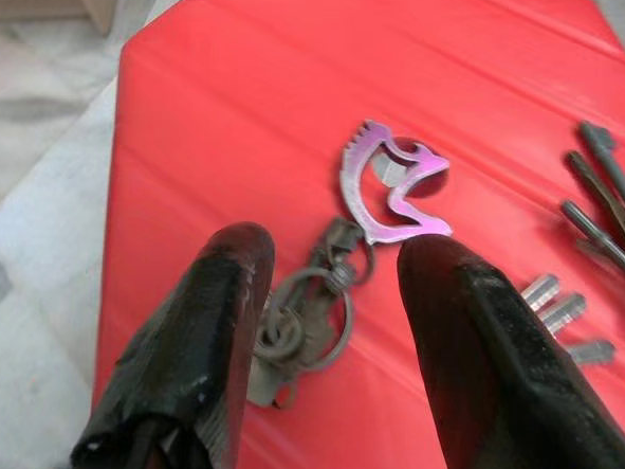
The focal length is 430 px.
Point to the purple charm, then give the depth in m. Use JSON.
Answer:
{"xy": [389, 182], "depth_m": 0.178}

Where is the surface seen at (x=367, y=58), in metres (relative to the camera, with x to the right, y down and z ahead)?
(0.027, -0.087, 0.206)

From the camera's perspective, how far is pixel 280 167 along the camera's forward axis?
18.0 centimetres

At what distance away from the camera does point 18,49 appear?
79.6 centimetres

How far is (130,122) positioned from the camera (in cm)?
19.1

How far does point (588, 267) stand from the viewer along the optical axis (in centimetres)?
16.3

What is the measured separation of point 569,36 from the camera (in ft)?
0.70

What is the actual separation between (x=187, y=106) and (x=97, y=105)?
67.0cm

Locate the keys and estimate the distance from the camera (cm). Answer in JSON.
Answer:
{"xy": [306, 313], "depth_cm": 15.2}

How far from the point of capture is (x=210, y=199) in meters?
0.17

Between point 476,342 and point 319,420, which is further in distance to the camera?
point 319,420

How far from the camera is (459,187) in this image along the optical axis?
6.96 inches

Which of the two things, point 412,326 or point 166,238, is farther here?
point 166,238

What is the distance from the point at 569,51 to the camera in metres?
0.21

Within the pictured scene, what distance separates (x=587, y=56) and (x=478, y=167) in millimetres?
93

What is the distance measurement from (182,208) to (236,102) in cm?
5.8

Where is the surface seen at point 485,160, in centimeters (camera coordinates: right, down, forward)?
(7.4, -3.2, 18.3)

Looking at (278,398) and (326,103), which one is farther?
(326,103)

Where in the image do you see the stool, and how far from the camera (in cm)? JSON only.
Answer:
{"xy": [283, 93], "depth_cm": 19.7}

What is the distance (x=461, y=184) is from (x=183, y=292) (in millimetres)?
143
